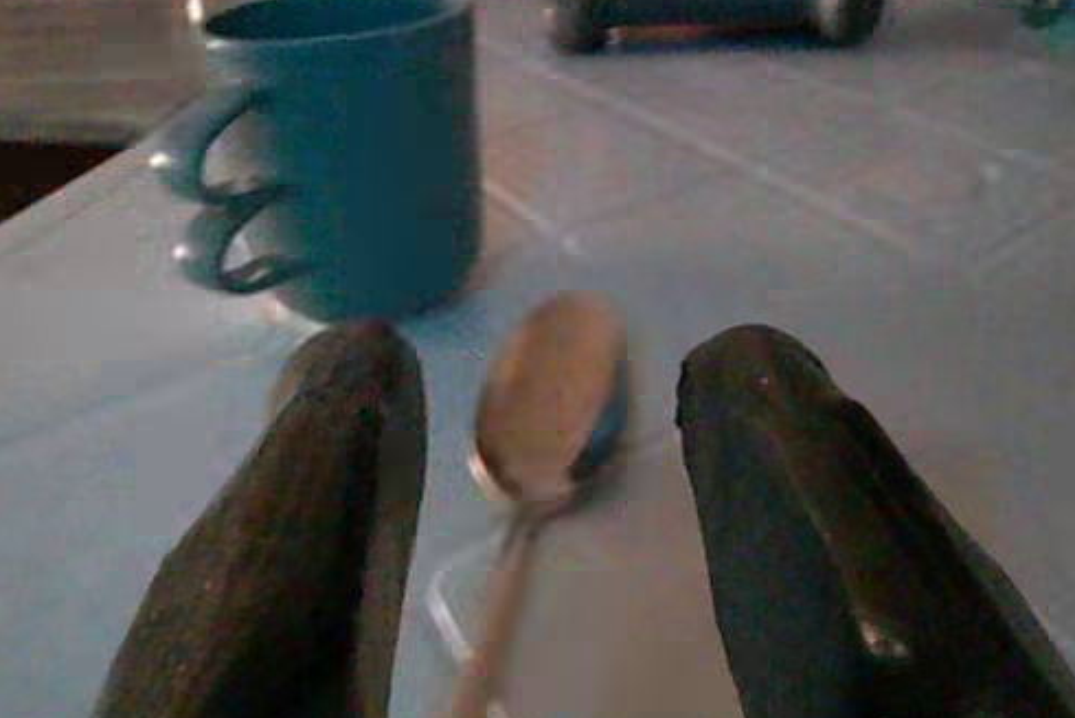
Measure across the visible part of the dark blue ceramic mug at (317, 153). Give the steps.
Real span ≈ 8.9 cm
Opposite edges: (150, 153), (479, 153)
Span in pixels = 479 − 150 = 329 px
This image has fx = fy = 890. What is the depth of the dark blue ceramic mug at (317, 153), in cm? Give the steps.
Depth = focal length × real span ÷ span in pixels = 890 × 8.9 ÷ 329 = 24.1 cm
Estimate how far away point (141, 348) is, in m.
0.29
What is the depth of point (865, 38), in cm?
52.0
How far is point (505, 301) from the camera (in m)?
0.29
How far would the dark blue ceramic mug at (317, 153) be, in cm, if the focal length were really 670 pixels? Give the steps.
Depth = focal length × real span ÷ span in pixels = 670 × 8.9 ÷ 329 = 18.1 cm
